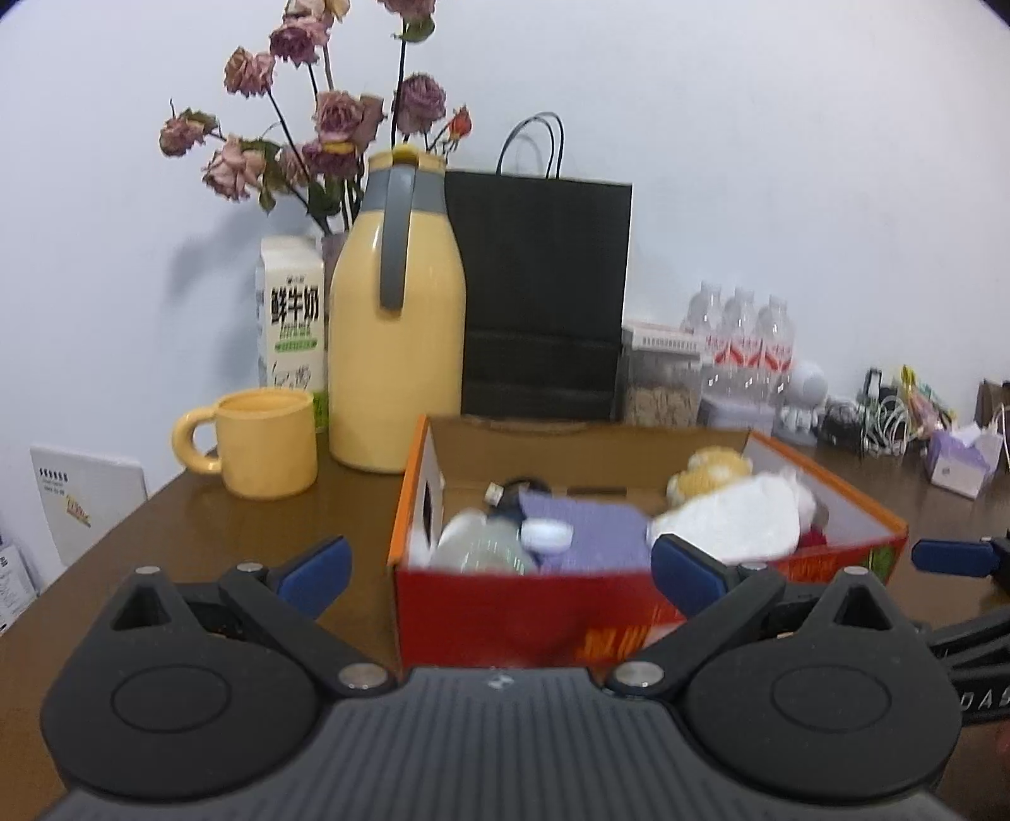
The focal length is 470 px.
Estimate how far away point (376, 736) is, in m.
0.05
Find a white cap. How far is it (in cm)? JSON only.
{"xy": [548, 537], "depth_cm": 25.9}
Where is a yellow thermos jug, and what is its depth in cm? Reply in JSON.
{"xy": [398, 329], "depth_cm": 40.7}
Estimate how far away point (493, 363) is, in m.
0.57
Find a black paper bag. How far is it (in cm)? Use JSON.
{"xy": [543, 297], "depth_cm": 55.0}
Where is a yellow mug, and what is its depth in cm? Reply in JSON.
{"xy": [266, 443], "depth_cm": 35.6}
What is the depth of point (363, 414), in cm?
42.8
